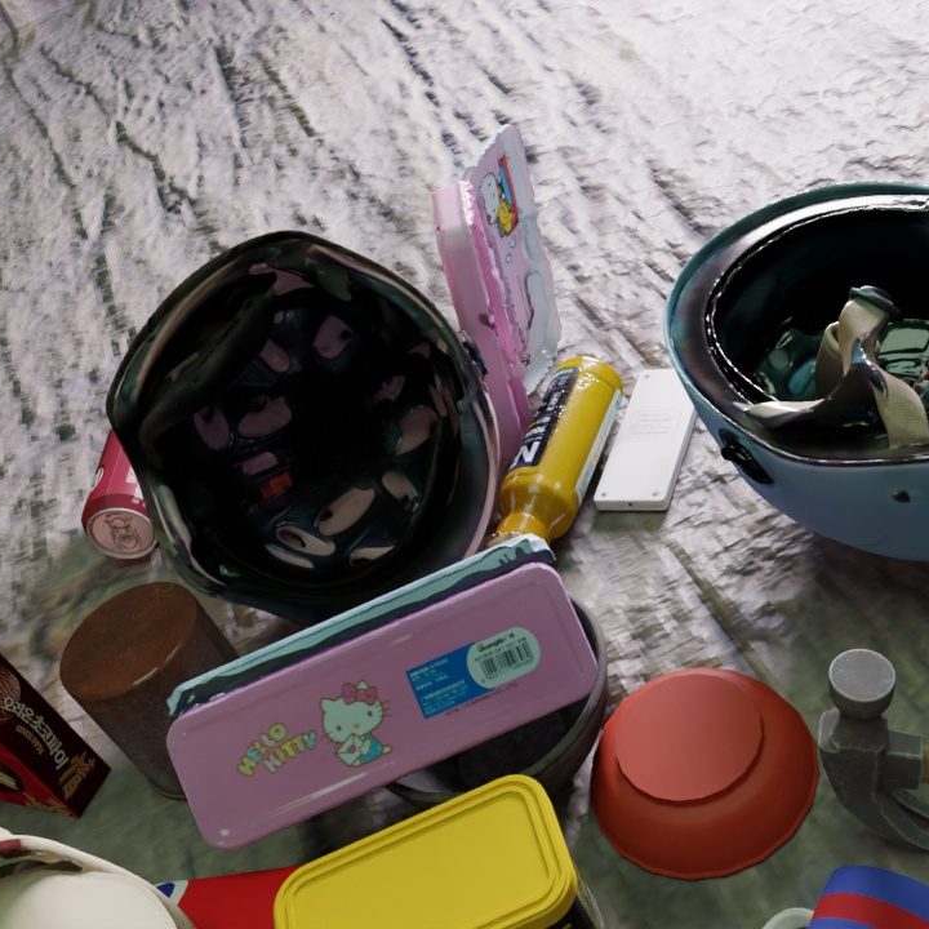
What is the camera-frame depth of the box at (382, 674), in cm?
62.2
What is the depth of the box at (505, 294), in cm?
83.4
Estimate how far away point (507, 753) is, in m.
0.617
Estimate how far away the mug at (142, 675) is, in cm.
72.3
